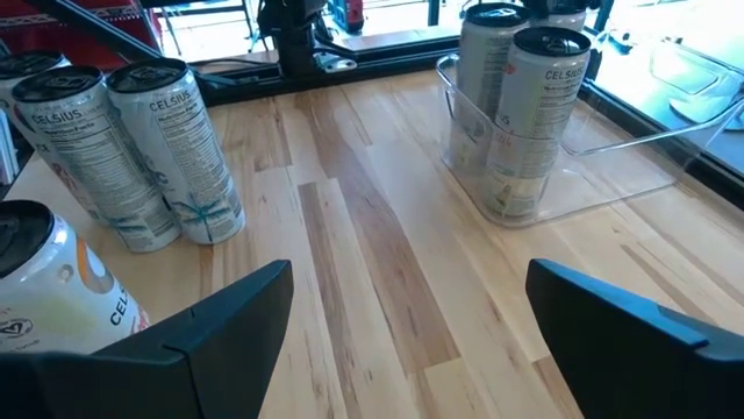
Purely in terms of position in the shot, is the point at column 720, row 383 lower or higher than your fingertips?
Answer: Lower.
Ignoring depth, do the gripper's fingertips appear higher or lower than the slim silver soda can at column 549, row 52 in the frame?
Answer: Lower.
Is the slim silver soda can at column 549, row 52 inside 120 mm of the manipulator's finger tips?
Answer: Nope.
